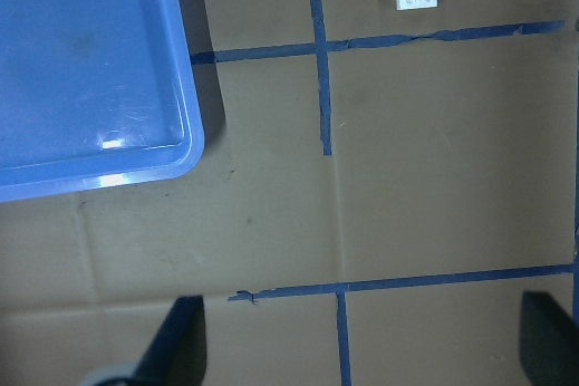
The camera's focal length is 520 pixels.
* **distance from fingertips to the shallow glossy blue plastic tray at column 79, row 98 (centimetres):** 40.4
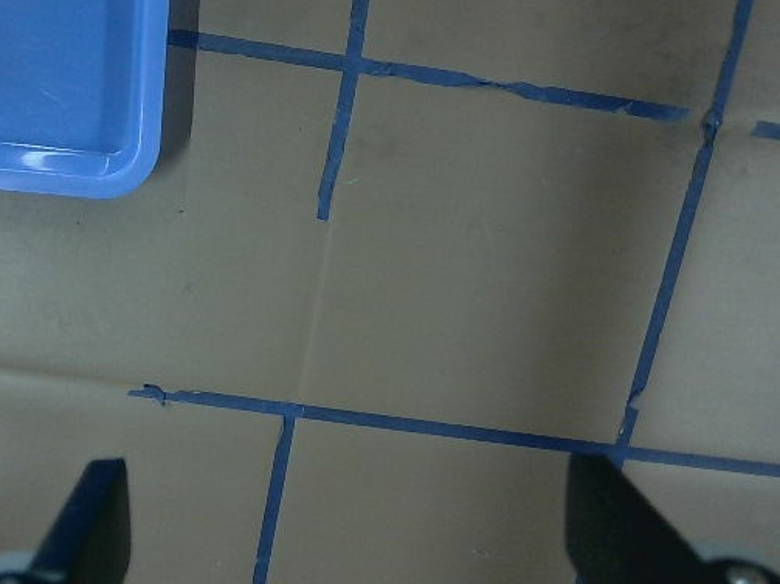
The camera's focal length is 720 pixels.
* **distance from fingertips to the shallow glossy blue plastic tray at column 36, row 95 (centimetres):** 36.4
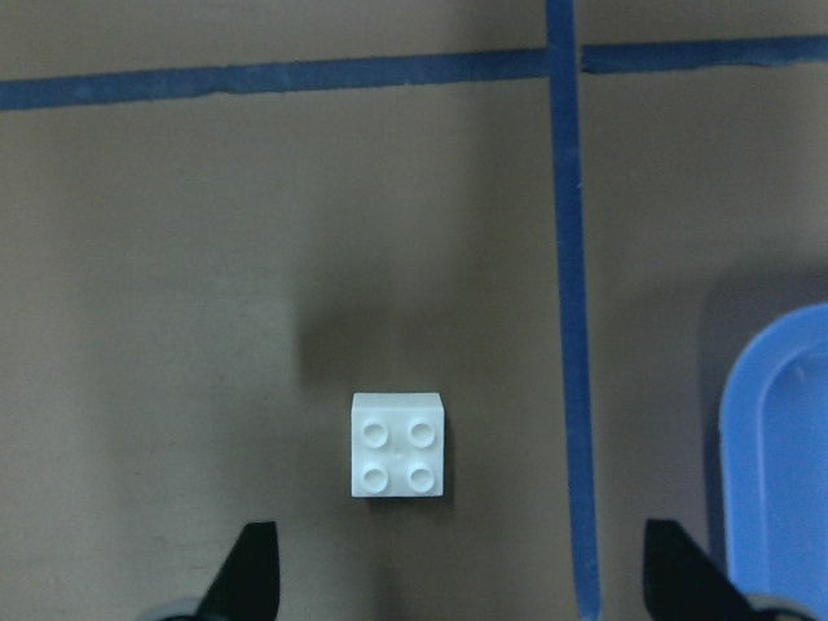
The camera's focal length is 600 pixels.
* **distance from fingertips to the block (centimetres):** 5.4
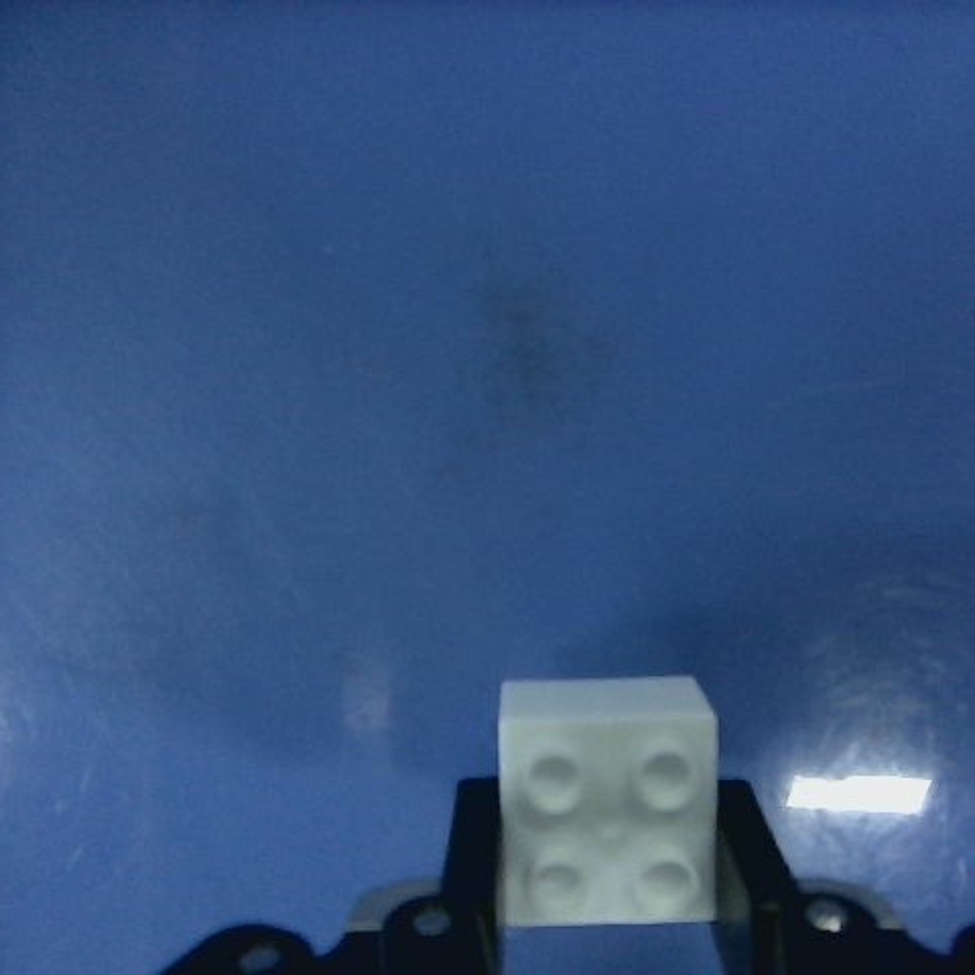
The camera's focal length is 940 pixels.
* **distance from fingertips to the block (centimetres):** 2.4
